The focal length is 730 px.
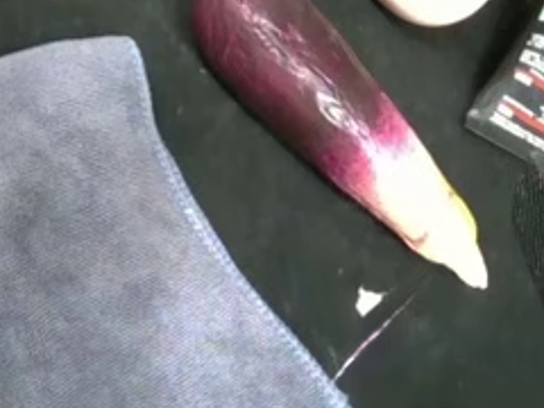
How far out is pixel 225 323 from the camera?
0.844 feet

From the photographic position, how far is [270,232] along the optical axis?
0.30 metres

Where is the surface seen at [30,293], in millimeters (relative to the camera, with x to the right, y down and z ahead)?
(-75, 28, 220)

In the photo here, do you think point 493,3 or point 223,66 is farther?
point 493,3

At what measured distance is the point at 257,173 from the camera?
0.30 meters

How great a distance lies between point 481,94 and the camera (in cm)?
36.5

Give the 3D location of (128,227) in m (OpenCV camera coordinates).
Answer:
(-0.050, 0.008, 0.251)

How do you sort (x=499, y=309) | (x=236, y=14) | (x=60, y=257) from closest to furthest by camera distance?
(x=60, y=257) < (x=236, y=14) < (x=499, y=309)

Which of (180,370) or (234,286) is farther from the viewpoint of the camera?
(234,286)

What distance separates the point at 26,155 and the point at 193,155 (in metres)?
0.08

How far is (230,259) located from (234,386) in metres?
0.05

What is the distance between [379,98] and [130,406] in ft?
0.52

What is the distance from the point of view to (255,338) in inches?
10.26

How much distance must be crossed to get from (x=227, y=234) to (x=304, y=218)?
3.6cm

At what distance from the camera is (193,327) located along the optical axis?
0.815ft

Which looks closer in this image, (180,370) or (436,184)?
(180,370)

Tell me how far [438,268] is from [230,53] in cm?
12.8

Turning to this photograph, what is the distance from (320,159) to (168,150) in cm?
6.1

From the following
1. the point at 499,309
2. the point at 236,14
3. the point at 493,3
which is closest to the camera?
the point at 236,14

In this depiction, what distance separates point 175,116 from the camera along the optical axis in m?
0.29

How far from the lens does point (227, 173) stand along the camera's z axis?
29.6 cm

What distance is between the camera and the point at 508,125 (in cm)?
35.7

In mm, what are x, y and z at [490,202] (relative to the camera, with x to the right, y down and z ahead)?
(99, 0, 349)
